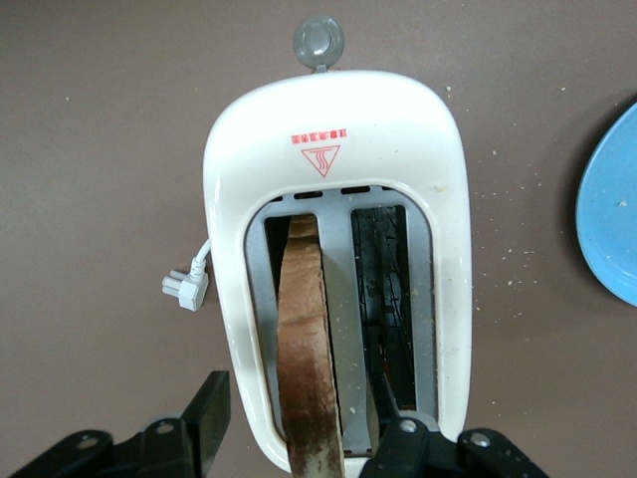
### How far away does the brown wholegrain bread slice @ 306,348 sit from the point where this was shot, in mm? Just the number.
135

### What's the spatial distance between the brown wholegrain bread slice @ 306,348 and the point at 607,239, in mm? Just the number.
309

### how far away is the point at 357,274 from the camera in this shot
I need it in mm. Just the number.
191

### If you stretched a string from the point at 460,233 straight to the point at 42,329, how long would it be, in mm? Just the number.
420

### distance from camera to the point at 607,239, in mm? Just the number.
320

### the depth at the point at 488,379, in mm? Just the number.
375

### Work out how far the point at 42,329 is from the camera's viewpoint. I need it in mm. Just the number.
391

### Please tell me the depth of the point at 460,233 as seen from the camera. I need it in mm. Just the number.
178

